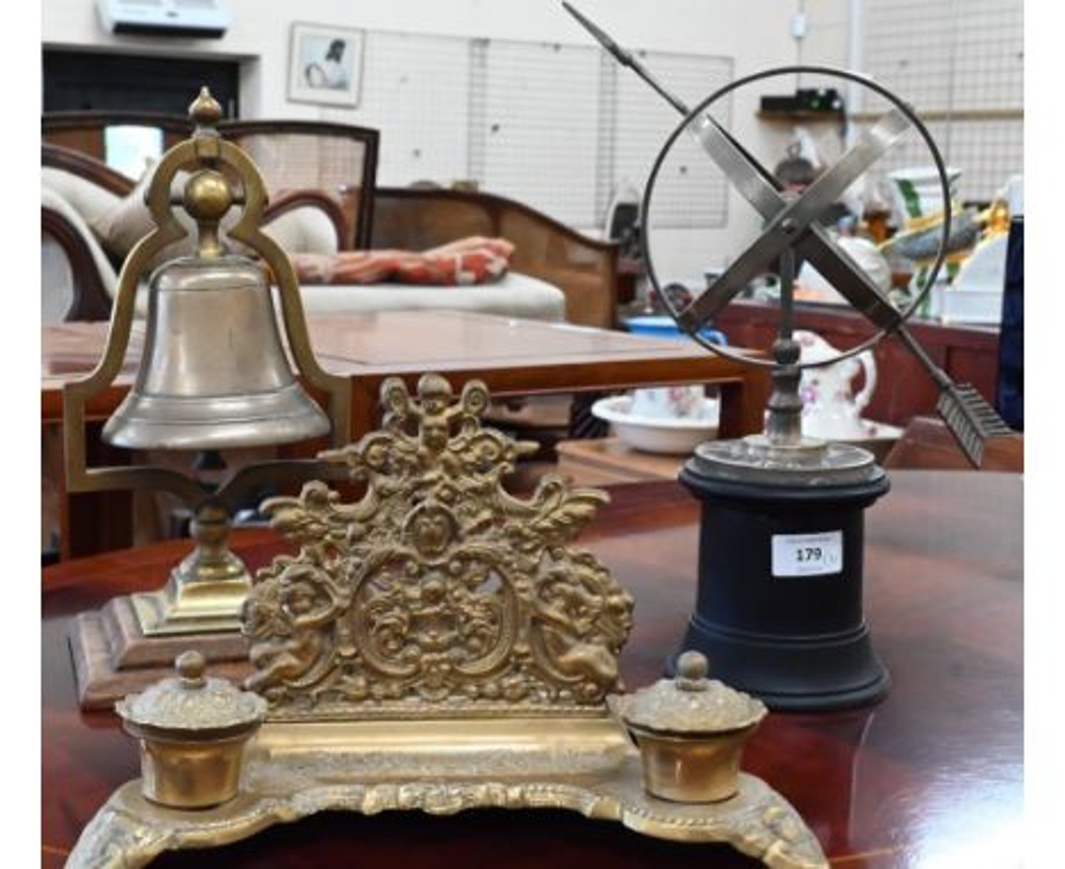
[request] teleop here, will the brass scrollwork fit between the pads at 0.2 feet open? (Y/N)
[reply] N
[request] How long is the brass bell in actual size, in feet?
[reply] approx. 0.5 feet
